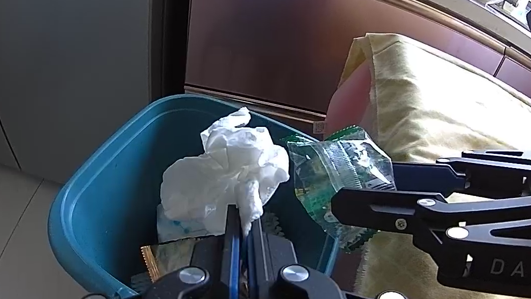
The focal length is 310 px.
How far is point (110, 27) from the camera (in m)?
0.511
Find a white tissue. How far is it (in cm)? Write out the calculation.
Pixel: (241, 168)
Edge pixels: (189, 220), (269, 135)
Apparent span = √((269 - 189)² + (220 - 135)²) = 117 px
True span ≈ 5.2 cm
Depth = focal length · true span / apparent span = 310 · 5.2 / 117 = 13.8 cm
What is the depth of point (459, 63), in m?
0.356
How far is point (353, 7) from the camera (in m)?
0.524
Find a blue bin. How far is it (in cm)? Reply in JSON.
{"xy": [103, 213], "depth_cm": 23.4}
